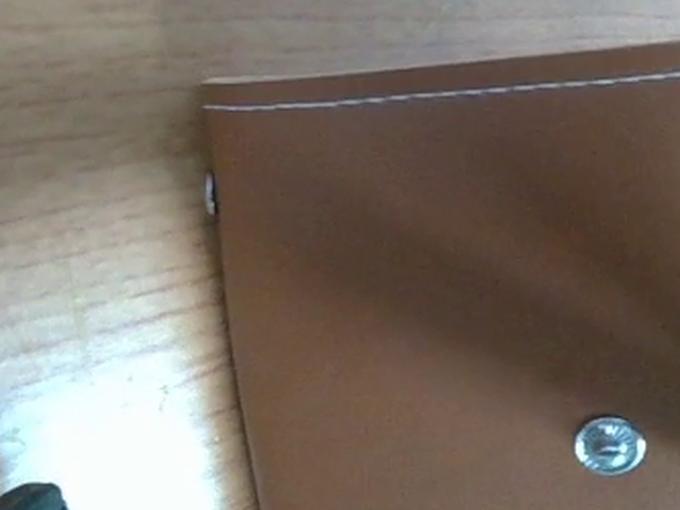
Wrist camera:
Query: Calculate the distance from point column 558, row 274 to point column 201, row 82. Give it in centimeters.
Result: 5.7cm
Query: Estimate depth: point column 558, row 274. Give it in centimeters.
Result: 9.9cm
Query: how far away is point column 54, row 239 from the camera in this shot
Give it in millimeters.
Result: 107mm
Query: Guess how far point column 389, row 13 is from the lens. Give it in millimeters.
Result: 137mm
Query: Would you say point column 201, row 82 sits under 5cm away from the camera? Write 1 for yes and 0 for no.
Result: 0
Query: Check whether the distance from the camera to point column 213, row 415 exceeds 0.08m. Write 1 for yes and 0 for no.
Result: 1
